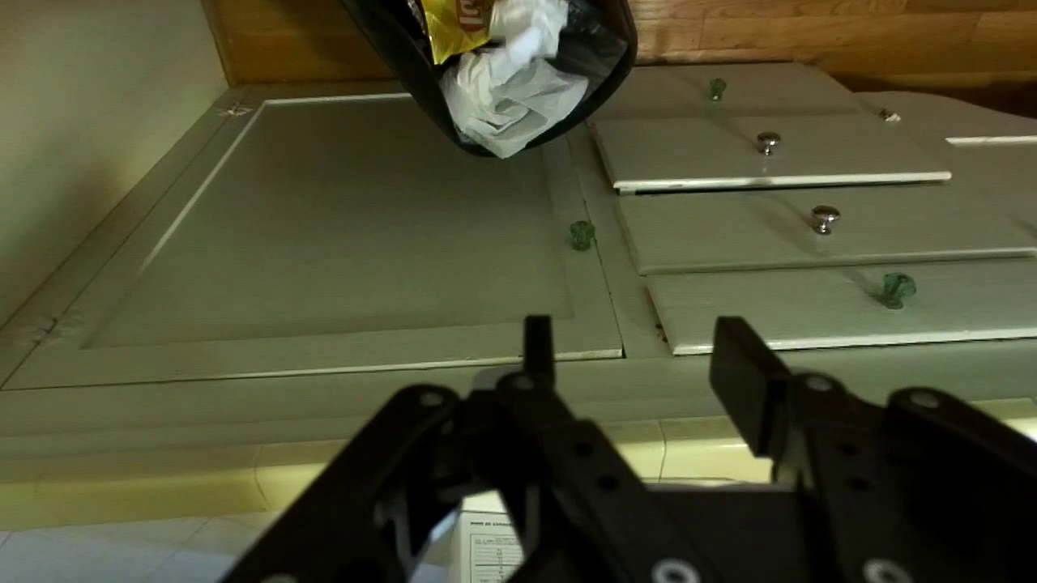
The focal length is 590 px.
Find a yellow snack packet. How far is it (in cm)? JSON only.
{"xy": [454, 28], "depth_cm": 54.9}
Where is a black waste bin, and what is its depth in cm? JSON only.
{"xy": [404, 64], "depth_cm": 57.2}
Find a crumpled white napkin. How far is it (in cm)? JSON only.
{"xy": [511, 95], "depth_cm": 58.5}
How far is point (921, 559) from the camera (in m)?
0.07
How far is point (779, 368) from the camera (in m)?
0.14
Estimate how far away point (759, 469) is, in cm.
45.8
